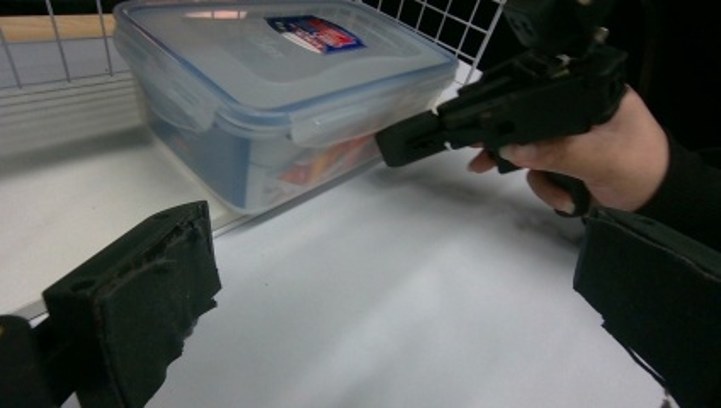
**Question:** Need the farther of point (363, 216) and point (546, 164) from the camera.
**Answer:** point (363, 216)

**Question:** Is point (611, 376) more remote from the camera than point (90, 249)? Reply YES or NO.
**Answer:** YES

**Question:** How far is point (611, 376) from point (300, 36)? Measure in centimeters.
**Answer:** 26.7

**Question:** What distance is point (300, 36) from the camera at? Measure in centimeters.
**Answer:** 23.0

